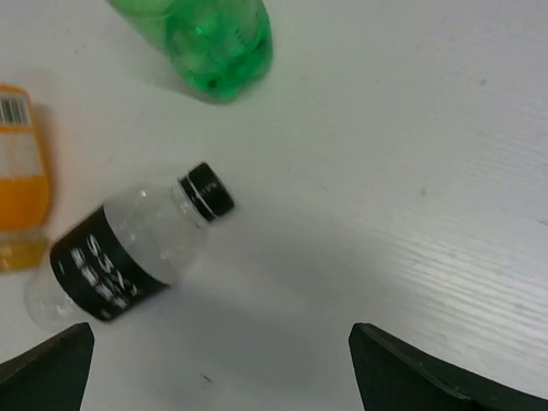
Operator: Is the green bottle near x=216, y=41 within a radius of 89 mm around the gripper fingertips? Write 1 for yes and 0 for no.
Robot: 0
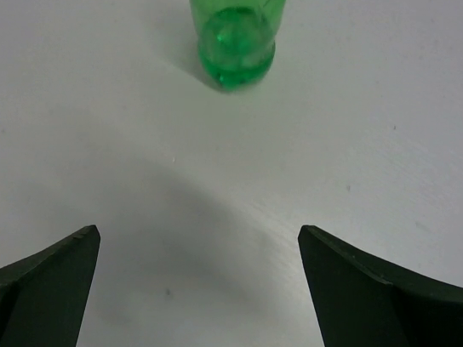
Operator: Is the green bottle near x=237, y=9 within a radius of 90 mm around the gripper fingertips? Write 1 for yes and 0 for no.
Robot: 0
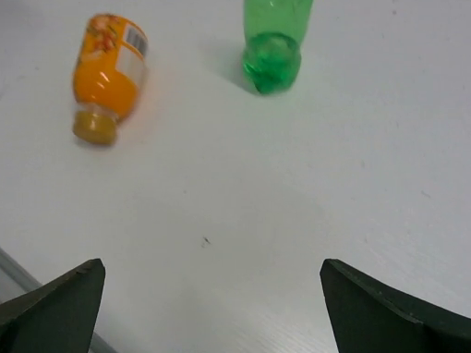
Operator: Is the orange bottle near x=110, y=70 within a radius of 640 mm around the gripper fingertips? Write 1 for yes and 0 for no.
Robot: 1
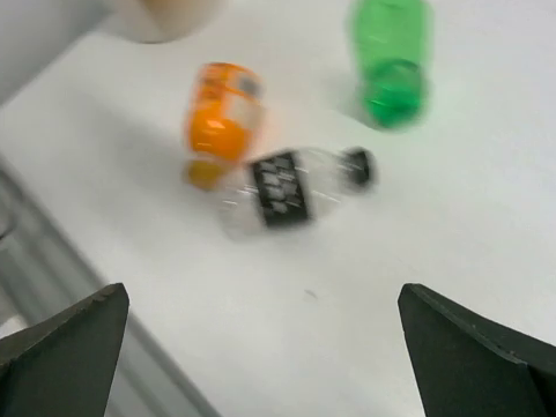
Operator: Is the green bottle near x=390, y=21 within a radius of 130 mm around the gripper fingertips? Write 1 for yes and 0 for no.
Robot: 0
